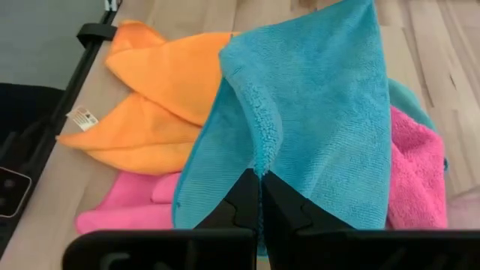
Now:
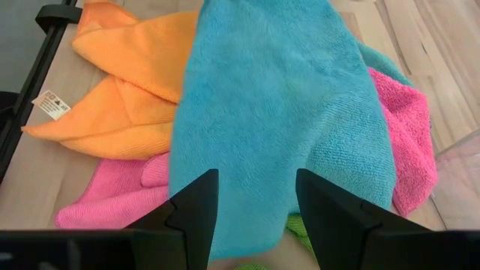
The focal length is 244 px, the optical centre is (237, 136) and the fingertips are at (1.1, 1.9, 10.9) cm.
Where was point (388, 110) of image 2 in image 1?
[398, 149]
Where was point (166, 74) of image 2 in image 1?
[186, 95]
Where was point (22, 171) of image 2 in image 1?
[53, 176]
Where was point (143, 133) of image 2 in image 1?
[159, 151]
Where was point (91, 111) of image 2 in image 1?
[115, 125]
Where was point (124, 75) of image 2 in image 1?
[147, 93]
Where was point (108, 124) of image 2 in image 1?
[129, 139]
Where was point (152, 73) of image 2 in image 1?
[174, 93]
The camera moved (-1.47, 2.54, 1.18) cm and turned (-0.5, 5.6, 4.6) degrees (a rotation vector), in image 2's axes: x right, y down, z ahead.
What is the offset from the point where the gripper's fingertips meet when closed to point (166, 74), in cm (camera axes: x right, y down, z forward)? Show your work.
Match in image 1: (186, 95)
Lens distortion: small
With the camera's turn undone = (186, 95) rotated by (0.5, -5.6, -4.6) degrees = (157, 97)
Parallax in y = 97 - 74 = 23 px
Pixels from centre = 97 - 136 = -39 px
Depth = (focal length × move down - pixels from centre × move ahead) / parallax = (244 × 2.54 - (-39) × 1.18) / 23 = (619.76 - (-46.02)) / 23 = 665.78 / 23 = 28.9 cm
Right of the camera = (x - centre x) × depth / focal length = (166 - 237) × 28.9 / 244 = -8.4 cm
Down from the camera = (y - centre y) × depth / focal length = (74 - 136) × 28.9 / 244 = -7.3 cm
From the fingertips = (right, down, depth) - fingertips = (-8.4, -7.3, 28.9) - (1.1, 1.9, 10.9) = (-9.5, -9.2, 18.0) cm
Is that point where the fingertips would close? no
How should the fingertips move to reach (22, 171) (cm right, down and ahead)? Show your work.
Match in image 1: (53, 176)
Lens distortion: small
With the camera's turn undone = (53, 176) rotated by (0.5, -5.6, -4.6) degrees = (17, 194)
Parallax in y = 194 - 171 = 23 px
Pixels from centre = 194 - 136 = 58 px
Depth = (focal length × move down - pixels from centre × move ahead) / parallax = (244 × 2.54 - 58 × 1.18) / 23 = (619.76 - 68.44) / 23 = 551.32 / 23 = 24.0 cm
Right of the camera ≈ -21.4 cm
Down from the camera ≈ 3.5 cm
From the fingertips = (right, down, depth) - fingertips = (-21.4, 3.5, 24.0) - (1.1, 1.9, 10.9) = (-22.5, 1.6, 13.1) cm
Is that point where the fingertips would close? no
